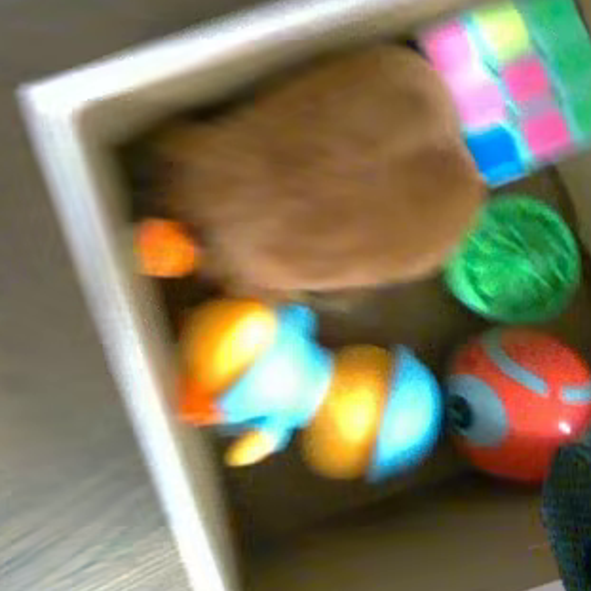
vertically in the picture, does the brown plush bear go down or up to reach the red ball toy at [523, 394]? down
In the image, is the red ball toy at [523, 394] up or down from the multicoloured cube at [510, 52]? down
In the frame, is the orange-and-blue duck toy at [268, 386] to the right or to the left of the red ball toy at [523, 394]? left
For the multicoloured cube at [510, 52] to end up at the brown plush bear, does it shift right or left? left
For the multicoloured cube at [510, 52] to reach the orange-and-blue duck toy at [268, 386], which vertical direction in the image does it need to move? down
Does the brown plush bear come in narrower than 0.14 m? yes
